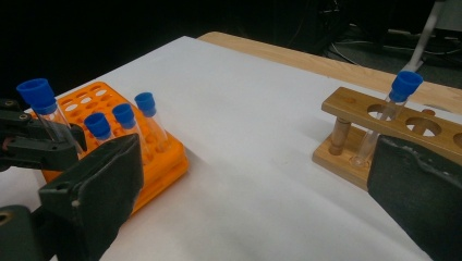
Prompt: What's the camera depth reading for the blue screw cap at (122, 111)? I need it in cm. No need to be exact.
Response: Around 20 cm

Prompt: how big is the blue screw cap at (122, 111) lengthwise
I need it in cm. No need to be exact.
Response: Around 2 cm

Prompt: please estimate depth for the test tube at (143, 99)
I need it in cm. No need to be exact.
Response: Around 21 cm

